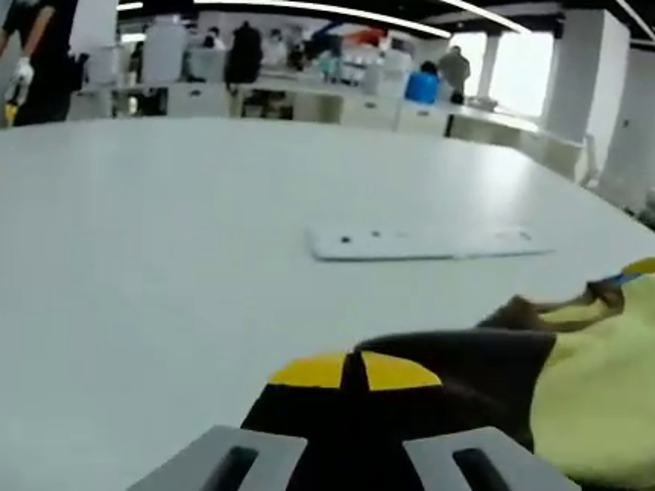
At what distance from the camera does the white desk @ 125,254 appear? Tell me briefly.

Maybe 23.3 cm.

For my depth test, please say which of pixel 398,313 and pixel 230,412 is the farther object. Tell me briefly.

Pixel 398,313 is deeper.

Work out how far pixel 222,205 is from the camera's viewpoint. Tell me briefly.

About 32.8 cm from the camera.

